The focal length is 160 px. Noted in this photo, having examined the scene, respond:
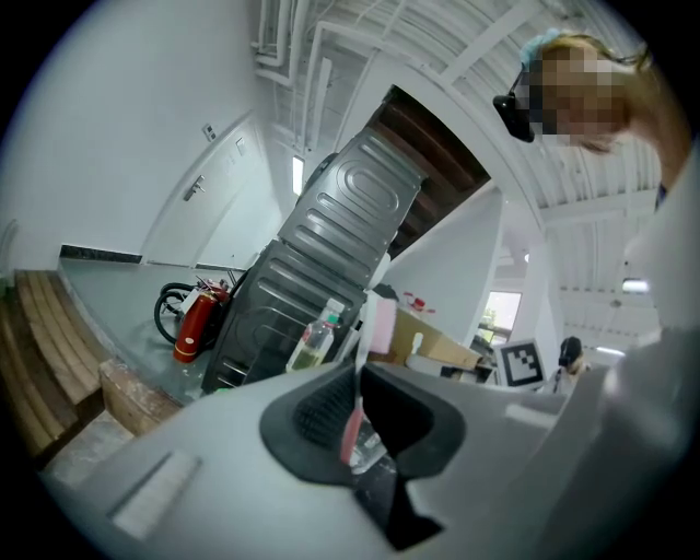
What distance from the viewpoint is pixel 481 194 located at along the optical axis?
57.41 inches

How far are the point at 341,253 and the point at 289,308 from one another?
0.34m

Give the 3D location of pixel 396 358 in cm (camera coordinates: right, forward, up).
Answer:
(19.8, 68.5, -35.0)

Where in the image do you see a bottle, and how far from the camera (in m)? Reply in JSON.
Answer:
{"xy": [315, 338], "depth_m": 0.354}

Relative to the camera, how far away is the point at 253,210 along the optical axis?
280.9 cm

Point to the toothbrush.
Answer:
(380,325)

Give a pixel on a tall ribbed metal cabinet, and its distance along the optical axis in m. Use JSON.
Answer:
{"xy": [350, 235], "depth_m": 0.746}

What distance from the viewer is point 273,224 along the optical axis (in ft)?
13.28

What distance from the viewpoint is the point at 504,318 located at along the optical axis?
3182 mm

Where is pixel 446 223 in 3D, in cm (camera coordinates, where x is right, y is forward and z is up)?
(117.3, 182.8, 70.4)

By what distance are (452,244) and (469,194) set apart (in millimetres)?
594

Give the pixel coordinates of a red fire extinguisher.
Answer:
(191, 323)

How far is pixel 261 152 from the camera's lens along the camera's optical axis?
1948mm

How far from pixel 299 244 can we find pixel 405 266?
1809 mm

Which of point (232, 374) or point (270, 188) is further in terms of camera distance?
point (270, 188)

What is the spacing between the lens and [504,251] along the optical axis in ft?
6.61

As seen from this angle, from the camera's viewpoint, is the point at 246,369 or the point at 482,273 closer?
the point at 246,369

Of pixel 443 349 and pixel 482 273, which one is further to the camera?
pixel 482 273

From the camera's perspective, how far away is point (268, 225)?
13.025 feet

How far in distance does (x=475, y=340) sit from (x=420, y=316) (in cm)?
72.2

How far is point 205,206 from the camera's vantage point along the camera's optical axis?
5.157 ft
